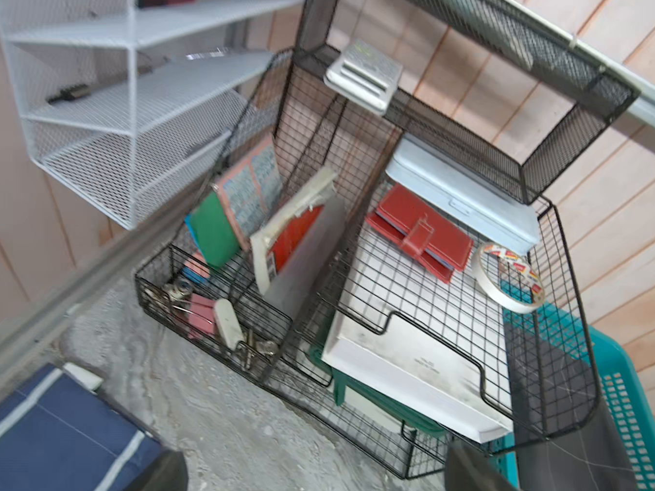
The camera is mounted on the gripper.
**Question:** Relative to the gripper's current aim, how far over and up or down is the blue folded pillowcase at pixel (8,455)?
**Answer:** Centering the claw on the blue folded pillowcase at pixel (8,455) means moving it 28.2 centimetres left and 18.7 centimetres down.

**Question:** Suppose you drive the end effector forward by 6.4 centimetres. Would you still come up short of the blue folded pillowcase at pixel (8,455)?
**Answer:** Yes.

